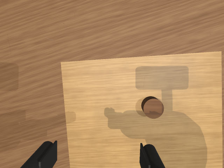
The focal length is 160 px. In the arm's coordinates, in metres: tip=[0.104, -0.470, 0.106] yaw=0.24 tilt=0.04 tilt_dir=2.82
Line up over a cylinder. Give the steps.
Cylinder: pixel (152, 107)
Spot straight below the gripper: (110, 102)
Gap right in the picture ≈ 0.080 m
Gap up in the picture ≈ -0.002 m
Picture right, in the arm's axes = (cos(yaw), sin(yaw)) = (cos(0.24), sin(0.24)) = (0.971, 0.238)
Picture up, in the arm's axes = (-sin(yaw), cos(yaw)) = (-0.238, 0.971)
Move = gap right × picture right + gap up × picture up = 0.080 × (0.971, 0.238) + (-0.002) × (-0.238, 0.971) = (0.078, 0.017) m
Goal = tip + move = (0.104, -0.470) + (0.078, 0.017) = (0.182, -0.453) m
Distance to move = √(0.078² + 0.017²) = 0.080 m
Lined up before the move (within 0.02 m)? 0.080 ≥ 0.02, so no
